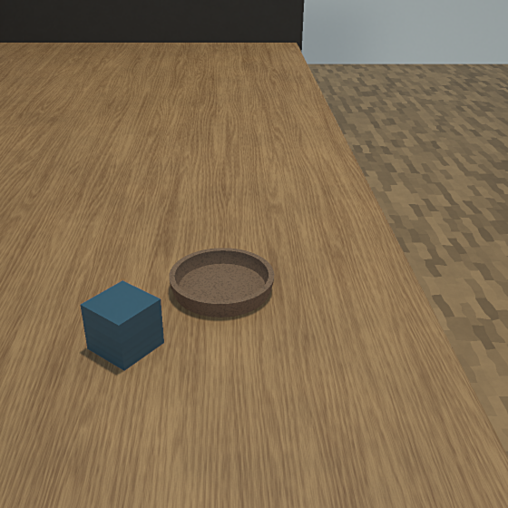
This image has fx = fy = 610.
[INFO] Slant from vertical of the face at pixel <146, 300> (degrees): 89°
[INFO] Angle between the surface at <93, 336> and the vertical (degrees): 0°
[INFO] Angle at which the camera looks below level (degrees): 30°
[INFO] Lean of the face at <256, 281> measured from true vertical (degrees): 90°
